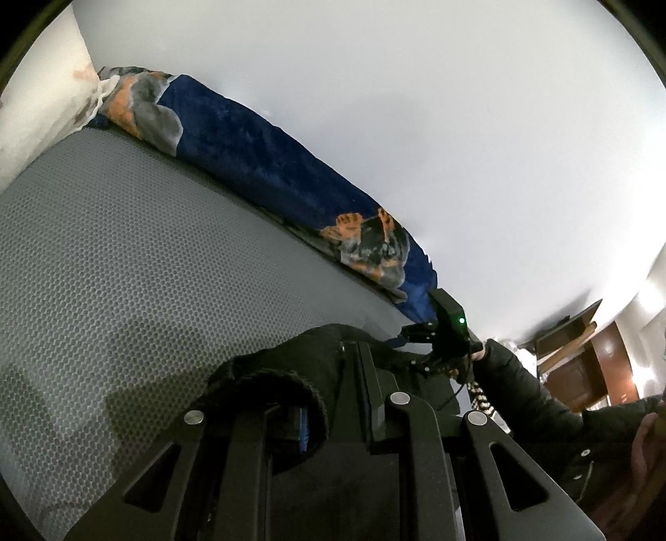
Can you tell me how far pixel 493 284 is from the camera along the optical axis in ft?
2.61

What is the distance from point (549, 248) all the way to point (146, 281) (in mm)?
1028

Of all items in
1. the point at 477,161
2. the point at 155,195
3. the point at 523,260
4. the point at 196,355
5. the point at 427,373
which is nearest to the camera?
the point at 196,355

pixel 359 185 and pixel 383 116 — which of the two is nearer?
pixel 383 116

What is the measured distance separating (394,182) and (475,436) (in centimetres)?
47.4

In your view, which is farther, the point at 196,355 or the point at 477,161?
the point at 477,161

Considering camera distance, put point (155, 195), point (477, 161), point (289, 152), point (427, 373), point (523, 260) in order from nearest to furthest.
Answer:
point (155, 195), point (289, 152), point (427, 373), point (477, 161), point (523, 260)

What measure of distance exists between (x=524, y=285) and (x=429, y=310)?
53.4 centimetres

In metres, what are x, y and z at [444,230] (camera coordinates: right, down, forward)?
(0.267, -0.120, 0.574)

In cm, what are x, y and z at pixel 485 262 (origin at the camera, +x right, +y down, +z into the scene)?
(46.5, -5.5, 69.0)

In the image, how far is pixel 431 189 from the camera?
480 mm

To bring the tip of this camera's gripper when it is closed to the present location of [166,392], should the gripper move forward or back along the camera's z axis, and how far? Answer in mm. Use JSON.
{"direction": "forward", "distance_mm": 31}

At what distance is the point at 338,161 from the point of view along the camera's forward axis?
0.41 m

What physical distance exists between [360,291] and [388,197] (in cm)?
19.7

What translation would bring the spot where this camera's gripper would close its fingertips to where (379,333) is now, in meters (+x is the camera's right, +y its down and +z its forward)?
(0.087, 0.068, 0.355)

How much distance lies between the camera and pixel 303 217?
0.38 meters

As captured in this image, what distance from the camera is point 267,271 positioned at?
0.33m

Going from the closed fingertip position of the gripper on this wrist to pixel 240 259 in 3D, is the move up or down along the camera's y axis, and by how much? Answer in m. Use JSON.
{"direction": "up", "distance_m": 0.060}

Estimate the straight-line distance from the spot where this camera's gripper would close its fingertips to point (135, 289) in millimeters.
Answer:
184

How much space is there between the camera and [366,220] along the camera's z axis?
427 millimetres

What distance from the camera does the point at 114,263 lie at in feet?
0.55

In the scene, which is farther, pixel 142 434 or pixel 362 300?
pixel 362 300

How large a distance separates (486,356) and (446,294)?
15.5 cm

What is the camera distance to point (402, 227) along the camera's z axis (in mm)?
504

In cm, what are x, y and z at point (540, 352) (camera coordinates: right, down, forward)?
(148.5, 52.0, 135.7)

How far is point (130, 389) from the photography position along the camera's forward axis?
137mm

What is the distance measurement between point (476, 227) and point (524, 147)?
0.808ft
